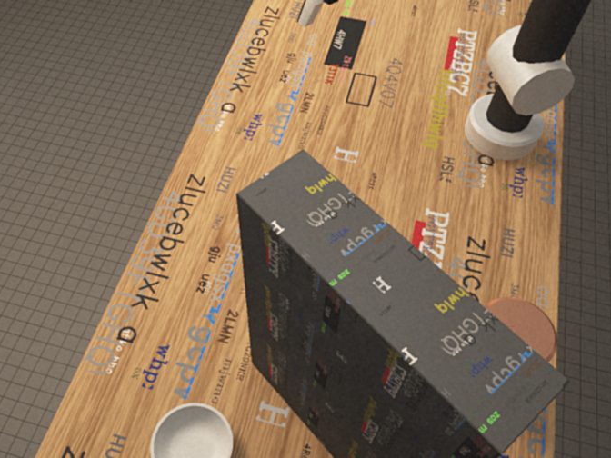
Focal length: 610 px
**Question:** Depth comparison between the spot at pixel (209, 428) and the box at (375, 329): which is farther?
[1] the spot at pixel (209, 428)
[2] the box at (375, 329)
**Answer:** [1]

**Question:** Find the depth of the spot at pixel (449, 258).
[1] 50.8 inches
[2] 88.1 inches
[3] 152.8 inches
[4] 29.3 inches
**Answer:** [4]

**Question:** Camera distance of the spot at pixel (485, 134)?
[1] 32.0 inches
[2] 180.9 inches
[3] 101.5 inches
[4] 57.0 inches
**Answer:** [1]

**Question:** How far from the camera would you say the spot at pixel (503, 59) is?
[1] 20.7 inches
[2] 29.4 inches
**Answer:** [2]

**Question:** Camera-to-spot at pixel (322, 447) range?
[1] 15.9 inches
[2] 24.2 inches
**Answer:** [2]

